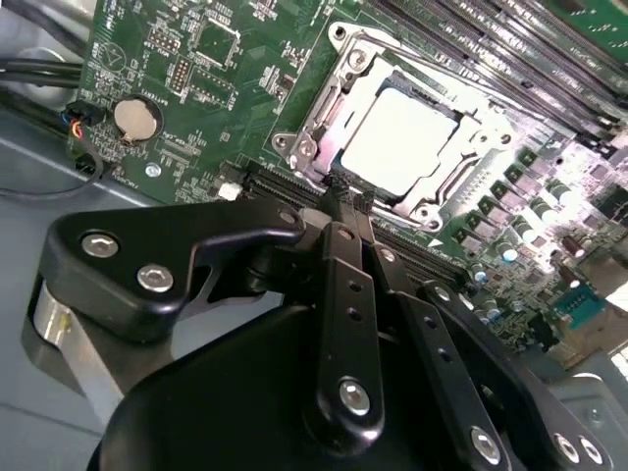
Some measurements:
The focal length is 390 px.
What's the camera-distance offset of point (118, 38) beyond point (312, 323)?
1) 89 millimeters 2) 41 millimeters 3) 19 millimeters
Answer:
1
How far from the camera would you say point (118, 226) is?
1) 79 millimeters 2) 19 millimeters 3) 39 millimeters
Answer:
1
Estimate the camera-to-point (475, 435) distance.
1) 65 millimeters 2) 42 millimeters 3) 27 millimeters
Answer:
1
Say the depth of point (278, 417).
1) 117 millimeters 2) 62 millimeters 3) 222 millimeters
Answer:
2
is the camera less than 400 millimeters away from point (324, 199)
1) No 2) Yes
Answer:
2
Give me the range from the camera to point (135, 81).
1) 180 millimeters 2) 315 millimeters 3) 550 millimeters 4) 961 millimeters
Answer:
1
